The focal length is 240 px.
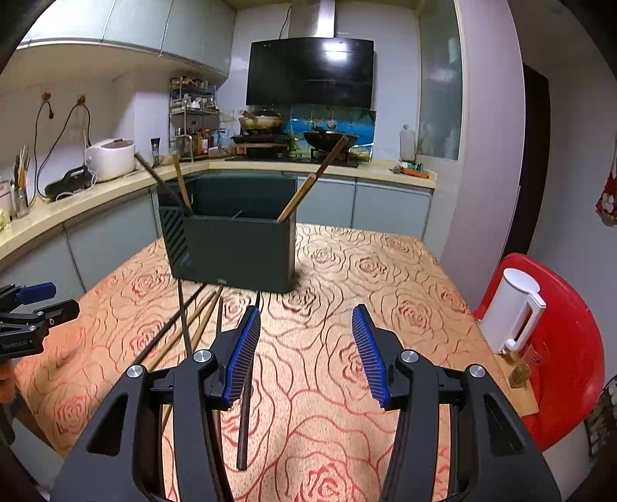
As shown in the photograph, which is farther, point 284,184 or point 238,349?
point 284,184

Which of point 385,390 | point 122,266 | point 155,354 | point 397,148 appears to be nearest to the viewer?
point 385,390

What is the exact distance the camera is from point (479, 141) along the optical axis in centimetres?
63.9

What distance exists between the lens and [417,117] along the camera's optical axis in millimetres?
1313

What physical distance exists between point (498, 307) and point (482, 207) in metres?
0.449

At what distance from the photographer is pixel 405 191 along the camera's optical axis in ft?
3.438

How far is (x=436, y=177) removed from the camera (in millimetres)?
974

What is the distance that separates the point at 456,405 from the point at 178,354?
0.270 meters

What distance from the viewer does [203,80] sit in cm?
123.9

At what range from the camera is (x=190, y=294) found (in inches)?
13.04

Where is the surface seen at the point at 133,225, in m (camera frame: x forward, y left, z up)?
(0.746, 0.677, 0.110)

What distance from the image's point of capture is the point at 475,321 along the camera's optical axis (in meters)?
0.292

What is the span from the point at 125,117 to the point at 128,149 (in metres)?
0.307

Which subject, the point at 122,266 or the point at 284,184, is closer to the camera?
the point at 284,184

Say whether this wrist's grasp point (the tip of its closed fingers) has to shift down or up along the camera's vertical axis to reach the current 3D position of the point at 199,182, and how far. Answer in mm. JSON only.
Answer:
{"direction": "up", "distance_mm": 146}

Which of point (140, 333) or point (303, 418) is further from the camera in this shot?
point (140, 333)

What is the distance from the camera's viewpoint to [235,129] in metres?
1.574

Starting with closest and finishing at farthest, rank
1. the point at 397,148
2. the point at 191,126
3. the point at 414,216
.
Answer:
1. the point at 414,216
2. the point at 191,126
3. the point at 397,148

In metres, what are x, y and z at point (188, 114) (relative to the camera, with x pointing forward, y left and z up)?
(1.221, 0.773, 0.911)

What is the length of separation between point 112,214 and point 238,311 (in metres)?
0.712

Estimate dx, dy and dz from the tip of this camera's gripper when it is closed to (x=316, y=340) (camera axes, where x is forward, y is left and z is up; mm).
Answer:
(143, -10, -68)

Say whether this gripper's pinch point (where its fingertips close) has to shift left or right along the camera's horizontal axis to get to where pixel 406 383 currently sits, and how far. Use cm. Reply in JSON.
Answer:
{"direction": "right", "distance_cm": 3.3}

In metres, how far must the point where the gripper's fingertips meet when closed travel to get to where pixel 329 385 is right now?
0.130

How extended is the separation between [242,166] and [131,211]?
2.046ft

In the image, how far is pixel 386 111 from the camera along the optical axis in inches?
53.03

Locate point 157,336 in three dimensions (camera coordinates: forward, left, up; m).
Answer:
(0.241, 0.186, -0.103)

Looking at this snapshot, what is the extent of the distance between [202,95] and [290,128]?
0.707 metres
